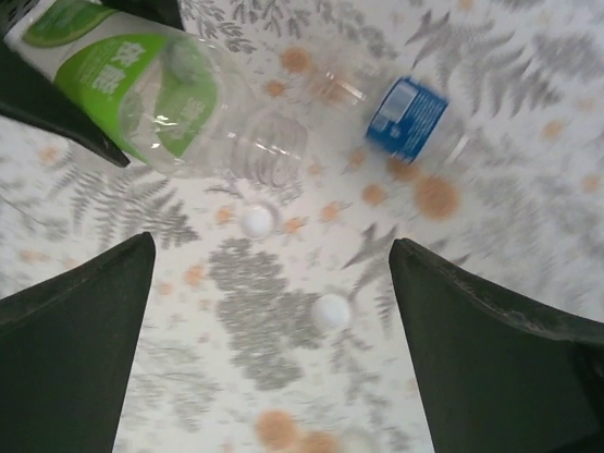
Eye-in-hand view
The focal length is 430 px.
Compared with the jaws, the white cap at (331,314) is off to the right.
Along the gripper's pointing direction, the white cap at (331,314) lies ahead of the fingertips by 7.2 centimetres.
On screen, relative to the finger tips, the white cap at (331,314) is lower.
